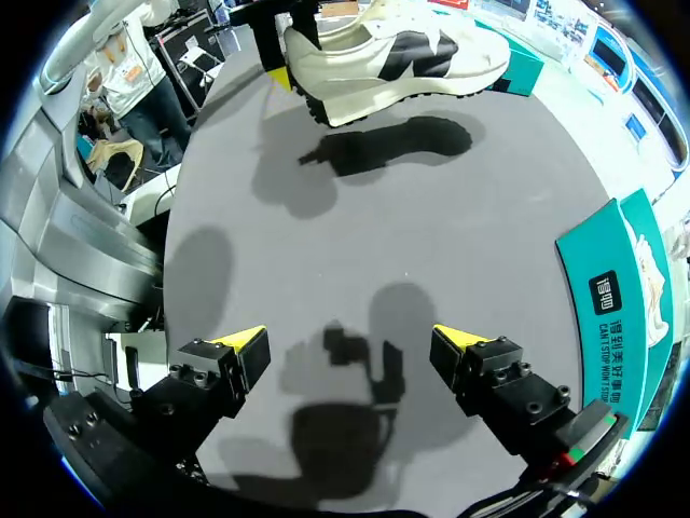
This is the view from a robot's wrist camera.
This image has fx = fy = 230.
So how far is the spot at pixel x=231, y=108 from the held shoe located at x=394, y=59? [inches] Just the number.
16.9

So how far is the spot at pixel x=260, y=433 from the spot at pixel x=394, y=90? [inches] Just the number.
16.6

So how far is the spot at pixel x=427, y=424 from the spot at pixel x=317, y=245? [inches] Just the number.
10.0

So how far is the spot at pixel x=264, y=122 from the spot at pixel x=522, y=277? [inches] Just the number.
19.8

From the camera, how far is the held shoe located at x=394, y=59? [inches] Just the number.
6.3

